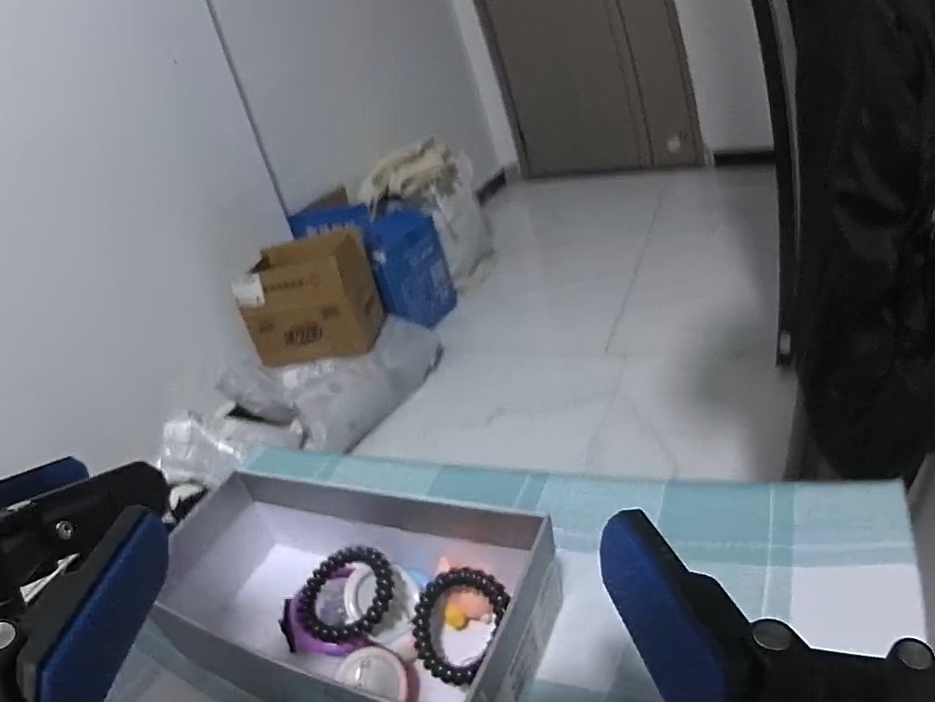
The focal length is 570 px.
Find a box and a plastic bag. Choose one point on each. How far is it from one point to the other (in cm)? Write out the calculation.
Box: at (306, 300), depth ≈ 115.3 cm
Plastic bag: at (336, 397), depth ≈ 109.6 cm
Difference across the image ≈ 20.3 cm
Depth difference = 115.3 - 109.6 = 5.7 cm
Total distance = √(difference across the image² + depth difference²) = √(20.3² + 5.7²) = 21.1 cm
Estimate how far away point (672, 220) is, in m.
1.653
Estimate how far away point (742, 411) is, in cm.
85.5
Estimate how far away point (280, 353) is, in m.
1.229
